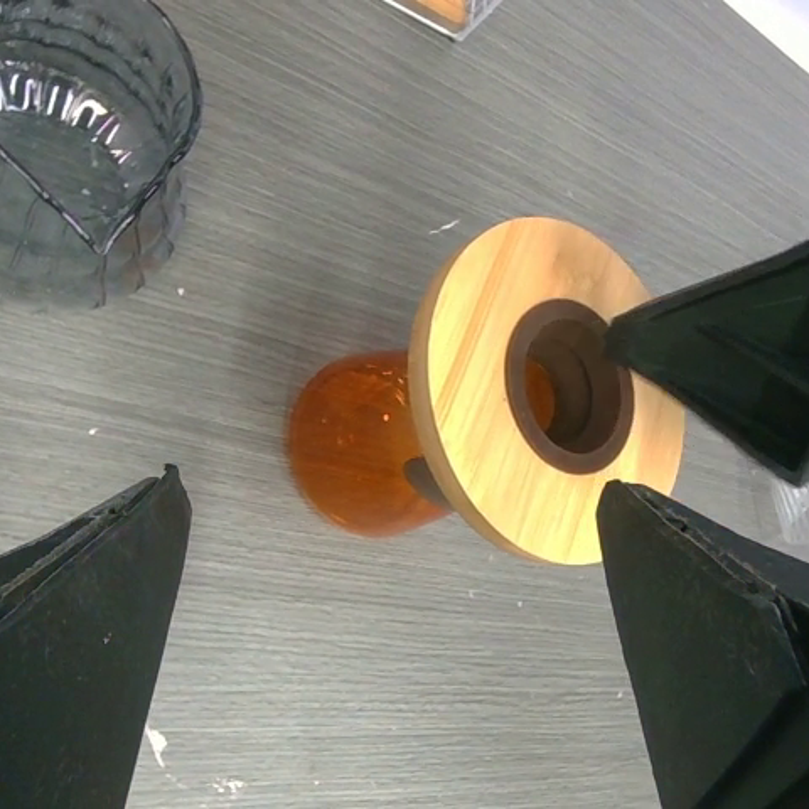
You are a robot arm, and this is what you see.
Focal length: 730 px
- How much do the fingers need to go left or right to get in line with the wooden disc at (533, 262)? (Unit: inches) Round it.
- Right by 2 inches
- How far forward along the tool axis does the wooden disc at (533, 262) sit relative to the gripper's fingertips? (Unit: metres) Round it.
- Approx. 0.12 metres
